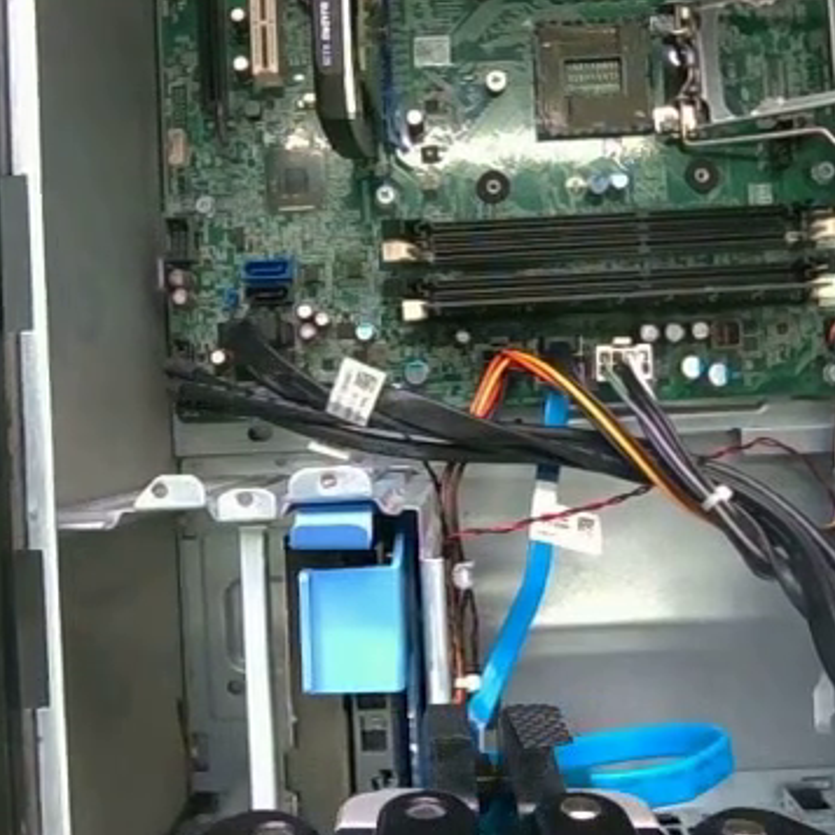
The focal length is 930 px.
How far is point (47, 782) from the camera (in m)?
0.19
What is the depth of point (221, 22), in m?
0.34
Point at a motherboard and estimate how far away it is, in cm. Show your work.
Pixel: (436, 157)
Edge pixels: (164, 111), (758, 111)
Size in the image = 758 − 164 = 594 px
Real size ≈ 21.7 cm
Distance from the camera = focal length × real size ÷ size in the image = 930 × 21.7 ÷ 594 = 34.0 cm
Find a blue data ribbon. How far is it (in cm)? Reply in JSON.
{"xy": [555, 415], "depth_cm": 29.6}
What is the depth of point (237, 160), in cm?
34.1
